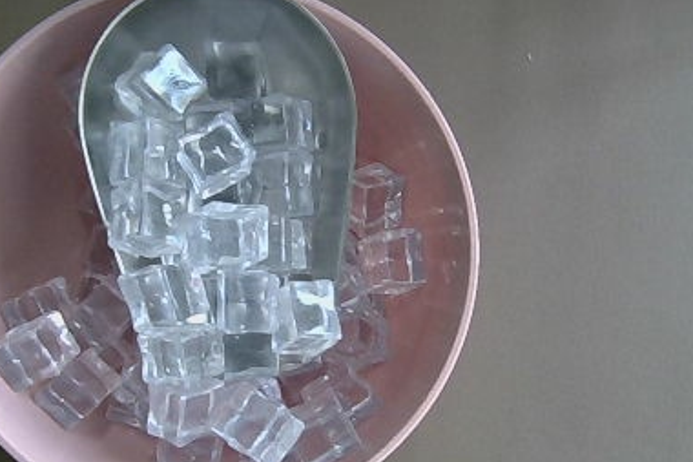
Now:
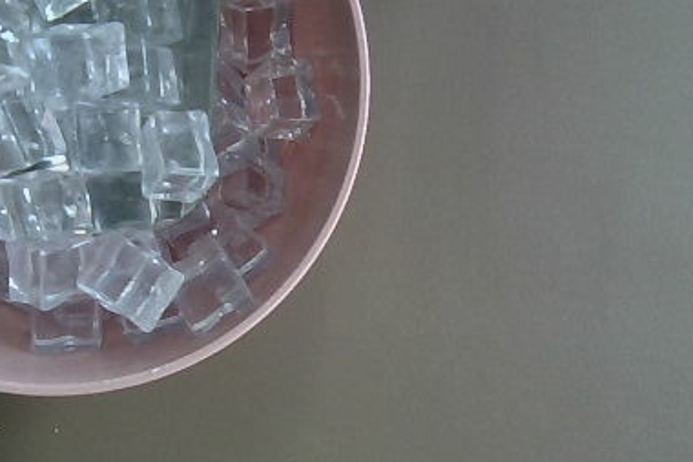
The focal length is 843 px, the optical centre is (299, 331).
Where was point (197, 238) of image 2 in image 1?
[310, 381]
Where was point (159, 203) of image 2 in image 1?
[284, 356]
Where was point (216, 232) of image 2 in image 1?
[328, 378]
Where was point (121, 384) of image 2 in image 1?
out of view
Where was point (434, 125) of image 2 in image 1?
[523, 277]
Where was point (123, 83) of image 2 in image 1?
[263, 254]
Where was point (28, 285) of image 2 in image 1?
[162, 421]
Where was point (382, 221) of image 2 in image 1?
[470, 363]
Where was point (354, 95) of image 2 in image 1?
[463, 271]
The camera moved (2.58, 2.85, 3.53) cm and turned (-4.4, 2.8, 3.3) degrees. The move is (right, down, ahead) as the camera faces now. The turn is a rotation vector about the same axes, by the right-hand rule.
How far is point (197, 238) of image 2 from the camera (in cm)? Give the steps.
Match in image 1: (310, 381)
Lens distortion: small
Corrected for the turn = (310, 381) rotated by (4.4, -2.8, -3.3) degrees = (270, 317)
Parallax in y = 317 - 238 = 79 px
Pixels from centre = 317 - 331 = -14 px
Depth = (focal length · move down - pixels from centre · move ahead) / parallax = (843 · 2.85 - (-14) · 3.53) / 79 = (2402.55 - (-49.42)) / 79 = 2451.97 / 79 = 31.0 cm
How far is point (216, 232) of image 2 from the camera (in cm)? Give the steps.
Match in image 1: (328, 378)
Lens distortion: small
Corrected for the turn = (328, 378) rotated by (4.4, -2.8, -3.3) degrees = (288, 313)
Parallax in y = 313 - 232 = 81 px
Pixels from centre = 313 - 331 = -18 px
Depth = (focal length · move down - pixels from centre · move ahead) / parallax = (843 · 2.85 - (-18) · 3.53) / 81 = (2402.55 - (-63.54)) / 81 = 2466.09 / 81 = 30.4 cm
